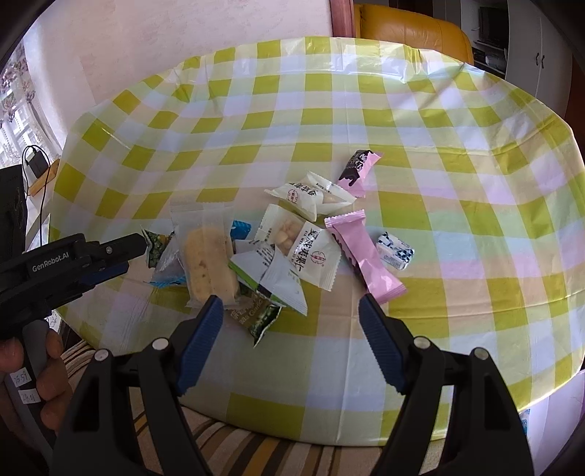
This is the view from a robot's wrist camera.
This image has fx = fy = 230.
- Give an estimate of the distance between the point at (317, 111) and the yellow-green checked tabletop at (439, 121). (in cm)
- 23cm
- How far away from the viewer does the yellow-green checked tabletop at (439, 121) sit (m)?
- 0.30m
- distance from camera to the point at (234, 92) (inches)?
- 16in
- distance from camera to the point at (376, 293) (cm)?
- 16cm
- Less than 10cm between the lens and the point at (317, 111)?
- no
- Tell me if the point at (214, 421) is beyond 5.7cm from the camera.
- yes
